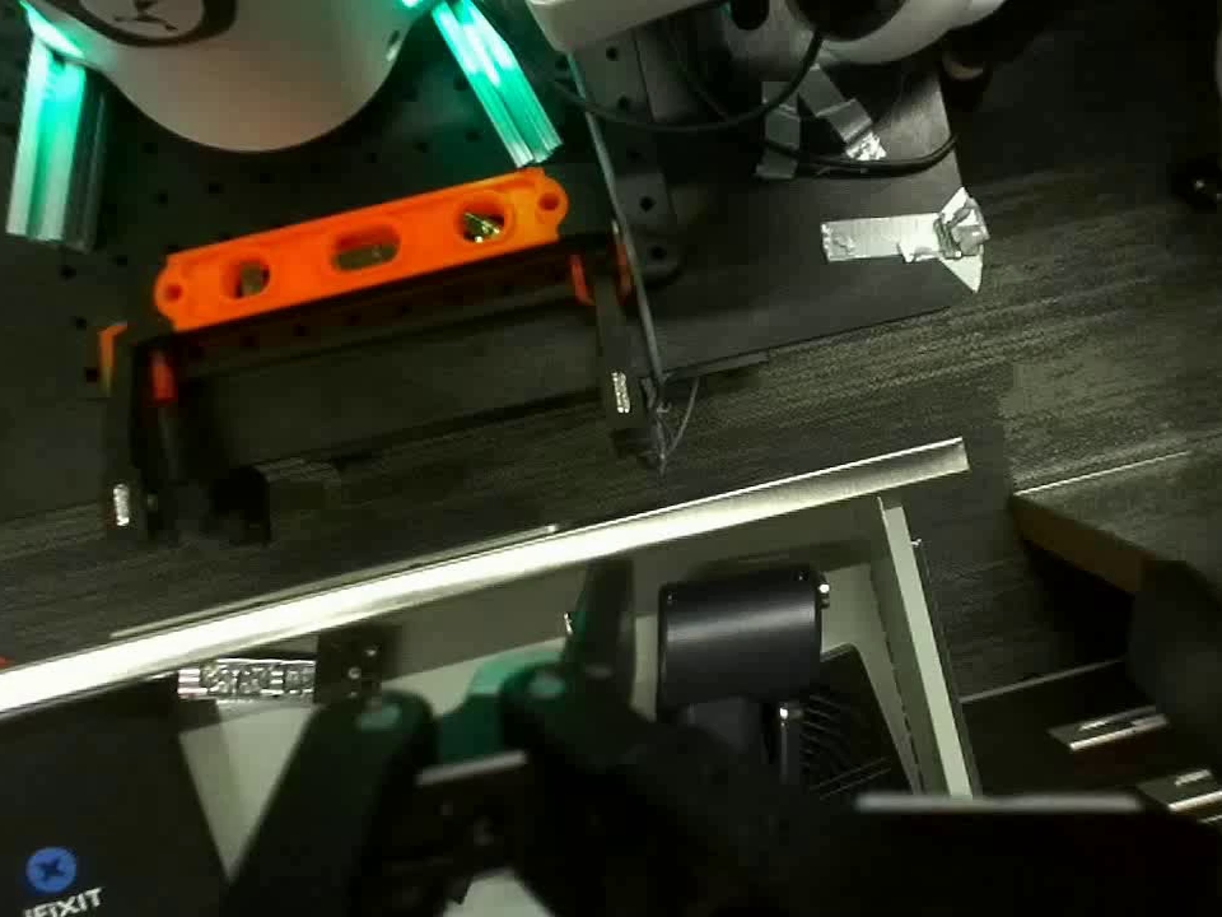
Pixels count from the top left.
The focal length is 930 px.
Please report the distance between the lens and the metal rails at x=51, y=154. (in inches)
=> 16.9 inches
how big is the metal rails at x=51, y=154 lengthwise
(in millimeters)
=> 84 millimeters
